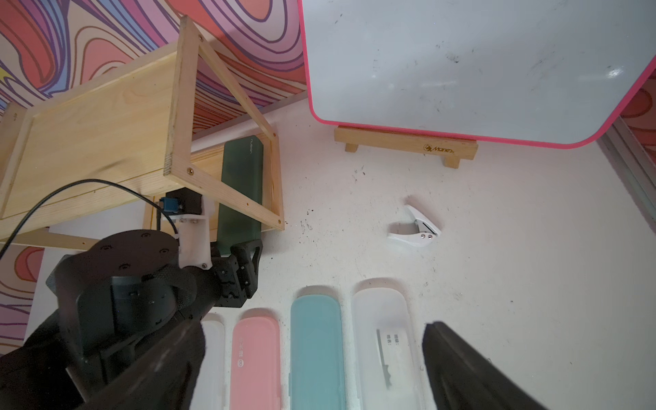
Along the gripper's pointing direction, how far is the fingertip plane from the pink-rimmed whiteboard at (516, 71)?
21.8 cm from the fingertips.
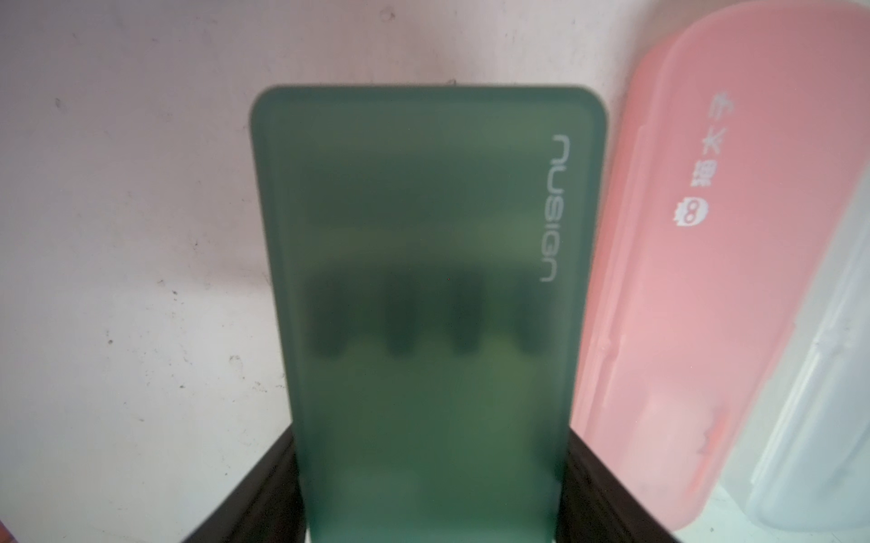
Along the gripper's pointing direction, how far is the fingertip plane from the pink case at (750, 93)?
5.6 cm from the fingertips.
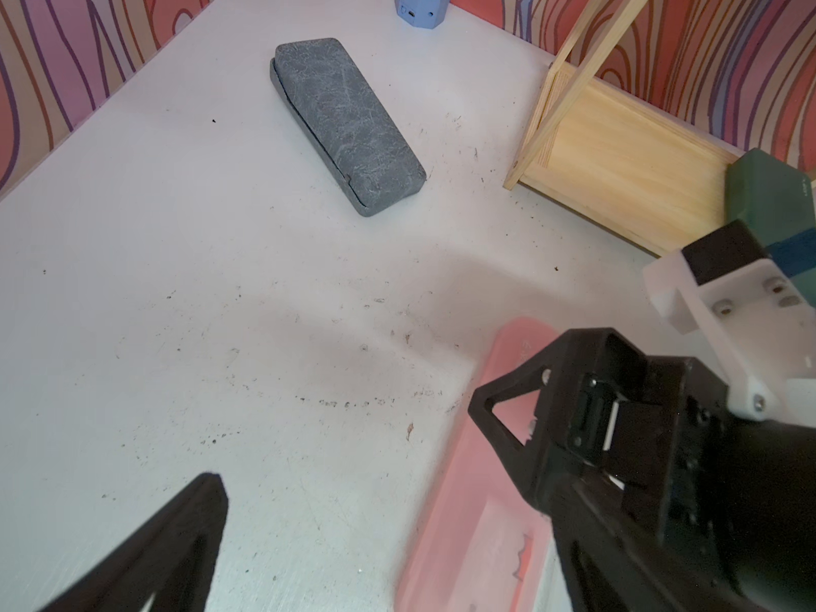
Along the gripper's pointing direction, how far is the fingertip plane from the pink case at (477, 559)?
6.2 cm from the fingertips.
